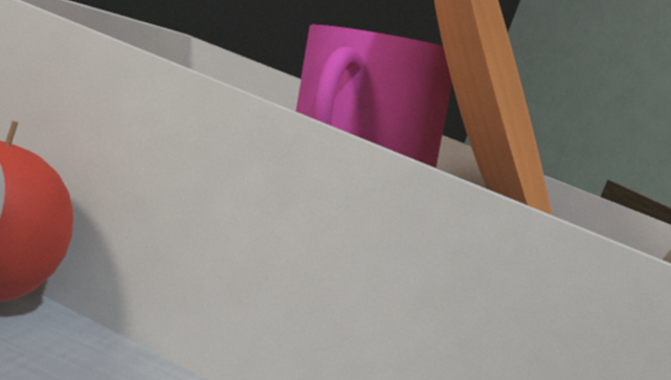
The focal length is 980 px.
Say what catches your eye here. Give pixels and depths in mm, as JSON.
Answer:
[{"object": "plate", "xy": [478, 76], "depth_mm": 430}]

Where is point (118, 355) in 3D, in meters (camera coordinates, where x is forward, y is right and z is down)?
(0.406, -0.090, 0.069)

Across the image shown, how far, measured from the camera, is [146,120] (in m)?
0.423

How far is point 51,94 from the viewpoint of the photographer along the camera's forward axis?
439 millimetres

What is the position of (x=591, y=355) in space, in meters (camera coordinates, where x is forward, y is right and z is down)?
(0.364, 0.096, 0.062)

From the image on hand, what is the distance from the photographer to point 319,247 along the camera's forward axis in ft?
1.307

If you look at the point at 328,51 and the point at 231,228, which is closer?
the point at 231,228

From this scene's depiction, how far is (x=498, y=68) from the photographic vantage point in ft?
2.009

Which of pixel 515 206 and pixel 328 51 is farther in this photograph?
pixel 328 51

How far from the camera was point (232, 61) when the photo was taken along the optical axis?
72.7 centimetres

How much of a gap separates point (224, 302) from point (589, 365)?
151 mm

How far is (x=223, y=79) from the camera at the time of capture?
730 mm

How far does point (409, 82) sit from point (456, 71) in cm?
4.3

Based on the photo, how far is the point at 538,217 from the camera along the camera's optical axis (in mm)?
369

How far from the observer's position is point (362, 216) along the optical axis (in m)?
0.392

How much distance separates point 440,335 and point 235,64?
393 mm

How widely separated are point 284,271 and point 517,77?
0.288 metres
